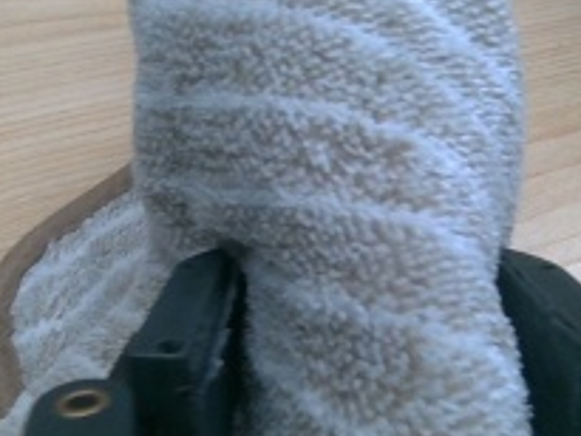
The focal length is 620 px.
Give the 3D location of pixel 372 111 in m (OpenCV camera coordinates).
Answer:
(0.011, -0.015, 0.087)

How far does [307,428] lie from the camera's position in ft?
0.268

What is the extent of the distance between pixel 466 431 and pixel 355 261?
26 mm

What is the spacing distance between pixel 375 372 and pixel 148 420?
0.029m

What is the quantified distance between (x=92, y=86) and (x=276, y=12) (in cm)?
10.7

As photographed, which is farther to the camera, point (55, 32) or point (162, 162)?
point (55, 32)

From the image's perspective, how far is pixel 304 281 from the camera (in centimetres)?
8.6

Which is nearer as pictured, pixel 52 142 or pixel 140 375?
pixel 140 375

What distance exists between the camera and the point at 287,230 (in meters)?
0.087

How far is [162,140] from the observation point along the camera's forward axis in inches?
3.80

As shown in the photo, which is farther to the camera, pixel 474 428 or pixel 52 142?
pixel 52 142

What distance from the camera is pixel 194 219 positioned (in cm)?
9.7

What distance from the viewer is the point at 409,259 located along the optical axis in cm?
8.2

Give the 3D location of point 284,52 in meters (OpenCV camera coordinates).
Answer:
(-0.001, -0.023, 0.089)

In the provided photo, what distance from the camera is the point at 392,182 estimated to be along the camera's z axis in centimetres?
8.5

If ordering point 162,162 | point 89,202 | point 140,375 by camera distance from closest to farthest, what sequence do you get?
point 140,375 → point 162,162 → point 89,202

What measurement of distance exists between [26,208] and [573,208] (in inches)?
5.59

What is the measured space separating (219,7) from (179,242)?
3.6cm

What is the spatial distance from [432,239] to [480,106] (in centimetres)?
2.2

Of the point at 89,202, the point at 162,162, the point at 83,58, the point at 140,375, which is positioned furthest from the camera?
the point at 83,58

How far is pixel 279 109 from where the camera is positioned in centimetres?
8.8

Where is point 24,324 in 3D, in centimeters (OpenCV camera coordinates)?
(-5.5, 2.2, 12.6)

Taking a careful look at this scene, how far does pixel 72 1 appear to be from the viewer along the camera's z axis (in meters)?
0.201
